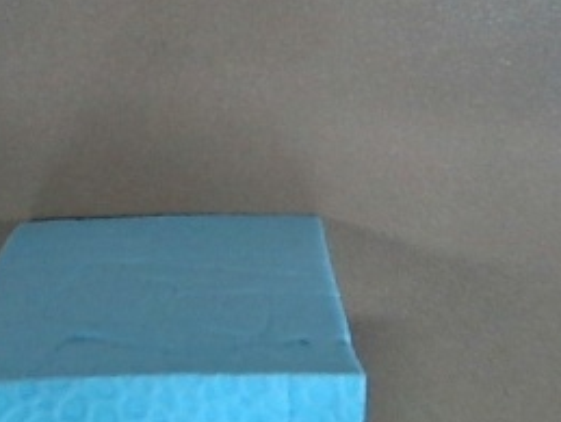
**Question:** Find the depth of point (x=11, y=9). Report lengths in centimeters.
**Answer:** It's about 15.3 centimeters away.

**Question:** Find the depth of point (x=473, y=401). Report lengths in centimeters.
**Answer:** It's about 17.9 centimeters away.

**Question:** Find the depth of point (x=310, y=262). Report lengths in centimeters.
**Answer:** It's about 15.0 centimeters away.

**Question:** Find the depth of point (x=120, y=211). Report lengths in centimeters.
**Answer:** It's about 16.6 centimeters away.

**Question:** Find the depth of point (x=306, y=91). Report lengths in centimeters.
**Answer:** It's about 15.9 centimeters away.

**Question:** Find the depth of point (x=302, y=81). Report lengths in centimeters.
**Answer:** It's about 15.8 centimeters away.

